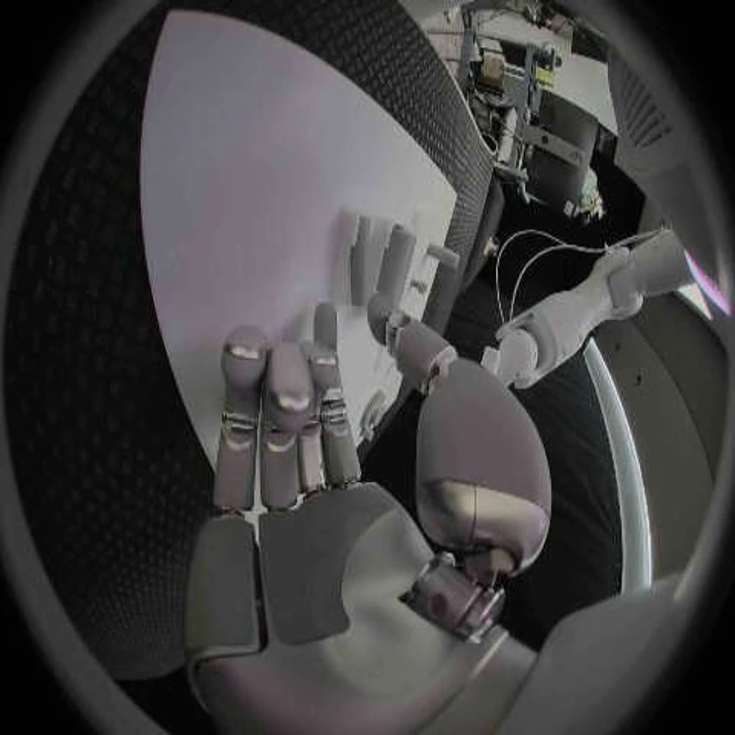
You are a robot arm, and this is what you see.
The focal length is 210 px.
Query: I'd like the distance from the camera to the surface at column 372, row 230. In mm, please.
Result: 130 millimetres
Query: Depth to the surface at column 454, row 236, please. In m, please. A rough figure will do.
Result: 0.36 metres
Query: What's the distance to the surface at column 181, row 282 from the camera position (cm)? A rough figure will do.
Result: 6 centimetres
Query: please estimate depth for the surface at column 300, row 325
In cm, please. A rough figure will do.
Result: 13 centimetres
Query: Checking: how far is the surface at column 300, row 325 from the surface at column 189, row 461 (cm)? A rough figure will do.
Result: 10 centimetres
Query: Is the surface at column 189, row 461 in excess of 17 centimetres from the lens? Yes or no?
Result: No
